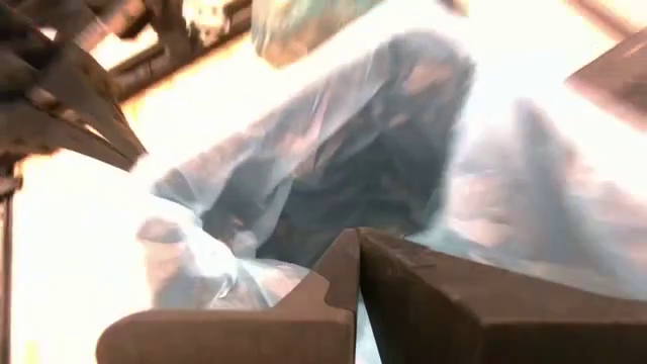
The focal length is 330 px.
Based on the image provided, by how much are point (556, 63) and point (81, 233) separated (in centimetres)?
66.3

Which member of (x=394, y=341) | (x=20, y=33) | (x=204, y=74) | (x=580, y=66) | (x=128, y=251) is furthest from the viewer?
(x=204, y=74)

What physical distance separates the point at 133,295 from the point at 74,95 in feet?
1.014

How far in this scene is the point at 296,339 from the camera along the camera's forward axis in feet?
0.116

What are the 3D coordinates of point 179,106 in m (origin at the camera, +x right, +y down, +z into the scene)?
(-0.226, -0.122, 0.508)

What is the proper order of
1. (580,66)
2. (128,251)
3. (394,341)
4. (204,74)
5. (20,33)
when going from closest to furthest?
(394,341)
(20,33)
(580,66)
(128,251)
(204,74)

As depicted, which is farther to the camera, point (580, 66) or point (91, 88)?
point (580, 66)

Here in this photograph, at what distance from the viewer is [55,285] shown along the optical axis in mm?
442

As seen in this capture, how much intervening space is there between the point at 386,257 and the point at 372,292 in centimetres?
1.5

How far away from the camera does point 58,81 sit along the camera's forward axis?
179 millimetres

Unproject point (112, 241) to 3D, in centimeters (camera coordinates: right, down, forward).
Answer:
(-29.2, 7.7, 44.7)

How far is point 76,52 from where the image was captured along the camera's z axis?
0.600 ft

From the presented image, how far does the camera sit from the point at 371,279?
3.30 inches

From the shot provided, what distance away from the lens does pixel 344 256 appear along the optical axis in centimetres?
8.0

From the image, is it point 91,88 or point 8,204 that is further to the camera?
point 8,204

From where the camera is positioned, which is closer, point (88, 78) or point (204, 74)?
point (88, 78)

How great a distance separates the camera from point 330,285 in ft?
0.205

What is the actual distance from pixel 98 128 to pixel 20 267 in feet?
1.438

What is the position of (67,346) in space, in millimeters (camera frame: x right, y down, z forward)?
(-322, 202, 405)

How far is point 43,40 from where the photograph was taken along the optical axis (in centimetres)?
18.0

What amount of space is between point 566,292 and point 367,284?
0.157 feet

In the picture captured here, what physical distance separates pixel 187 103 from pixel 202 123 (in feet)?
0.176

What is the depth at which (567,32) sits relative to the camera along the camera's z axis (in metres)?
0.391
